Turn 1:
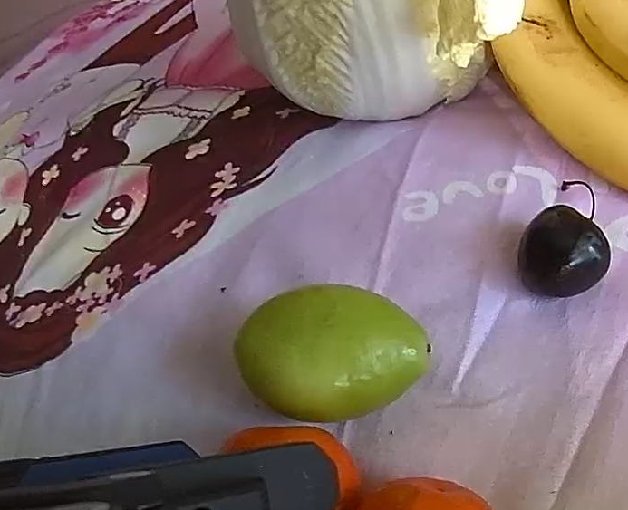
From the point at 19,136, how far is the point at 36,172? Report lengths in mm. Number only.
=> 66
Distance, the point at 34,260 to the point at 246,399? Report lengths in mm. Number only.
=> 170
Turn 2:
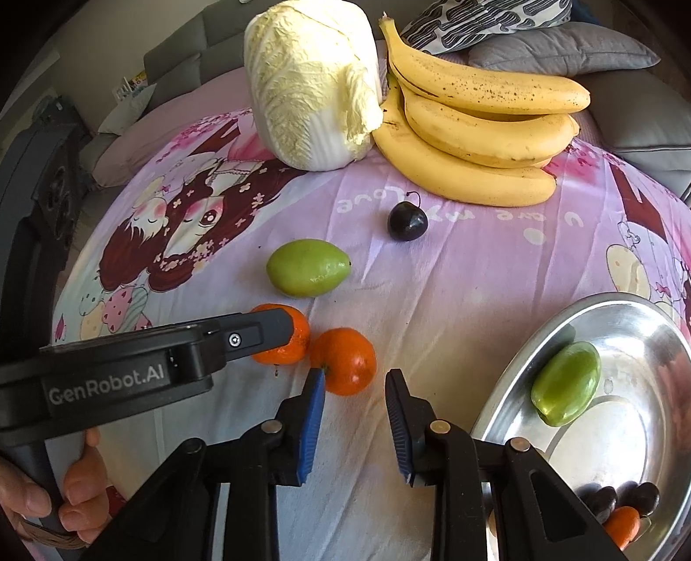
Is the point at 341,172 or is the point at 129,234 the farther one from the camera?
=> point at 129,234
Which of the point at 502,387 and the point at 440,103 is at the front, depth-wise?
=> point at 502,387
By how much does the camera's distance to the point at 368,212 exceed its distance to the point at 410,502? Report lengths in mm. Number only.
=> 102
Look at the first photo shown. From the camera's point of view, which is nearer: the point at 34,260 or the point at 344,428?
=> point at 344,428
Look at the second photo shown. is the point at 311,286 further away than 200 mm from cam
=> No
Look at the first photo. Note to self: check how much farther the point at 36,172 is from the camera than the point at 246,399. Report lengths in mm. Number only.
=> 144
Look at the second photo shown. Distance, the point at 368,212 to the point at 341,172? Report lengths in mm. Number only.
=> 64
